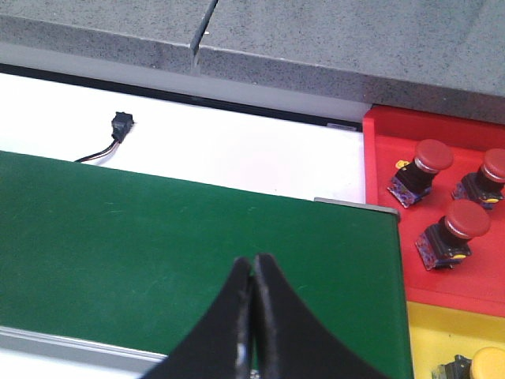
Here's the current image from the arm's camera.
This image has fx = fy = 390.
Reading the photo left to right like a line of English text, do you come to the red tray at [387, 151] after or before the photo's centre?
After
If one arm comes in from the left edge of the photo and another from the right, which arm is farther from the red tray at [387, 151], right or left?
Left
